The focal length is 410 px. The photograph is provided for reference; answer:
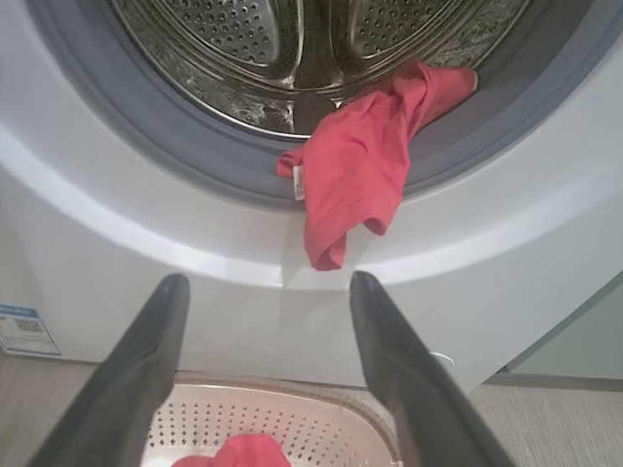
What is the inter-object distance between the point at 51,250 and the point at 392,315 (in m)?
0.36

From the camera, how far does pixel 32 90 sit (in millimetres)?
264

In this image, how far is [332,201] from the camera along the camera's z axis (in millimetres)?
278

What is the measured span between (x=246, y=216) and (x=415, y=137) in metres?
0.15

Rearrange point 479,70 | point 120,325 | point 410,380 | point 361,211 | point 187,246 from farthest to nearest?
1. point 120,325
2. point 187,246
3. point 479,70
4. point 361,211
5. point 410,380

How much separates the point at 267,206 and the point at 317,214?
0.08 m

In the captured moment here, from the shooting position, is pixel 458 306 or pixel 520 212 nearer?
pixel 520 212

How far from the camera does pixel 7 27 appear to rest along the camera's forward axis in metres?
0.24

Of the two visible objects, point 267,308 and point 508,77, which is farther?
point 267,308

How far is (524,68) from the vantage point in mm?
282

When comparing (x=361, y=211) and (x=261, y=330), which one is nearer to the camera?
(x=361, y=211)

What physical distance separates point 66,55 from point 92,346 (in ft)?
1.17

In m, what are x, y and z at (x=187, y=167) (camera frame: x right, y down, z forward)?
(-0.094, -0.050, 0.311)

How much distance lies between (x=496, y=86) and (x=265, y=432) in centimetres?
41.7

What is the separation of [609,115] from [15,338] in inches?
24.56

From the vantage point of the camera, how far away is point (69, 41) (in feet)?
0.80

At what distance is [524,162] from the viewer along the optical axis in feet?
1.05

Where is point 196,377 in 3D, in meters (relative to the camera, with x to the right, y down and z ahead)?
(-0.115, 0.144, 0.393)

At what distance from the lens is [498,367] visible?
1.721 feet

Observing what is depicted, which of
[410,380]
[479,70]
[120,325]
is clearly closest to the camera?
[410,380]

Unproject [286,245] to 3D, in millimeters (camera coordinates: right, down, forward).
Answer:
(-23, 11, 374)

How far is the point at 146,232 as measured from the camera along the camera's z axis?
35.3cm

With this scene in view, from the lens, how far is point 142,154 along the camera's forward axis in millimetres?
304
